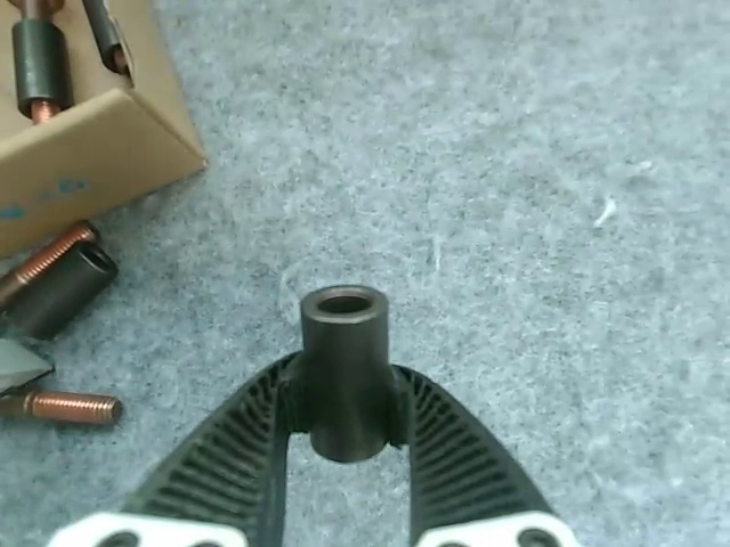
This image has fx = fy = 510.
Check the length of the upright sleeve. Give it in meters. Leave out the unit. 0.038
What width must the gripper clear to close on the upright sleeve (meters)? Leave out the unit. 0.022
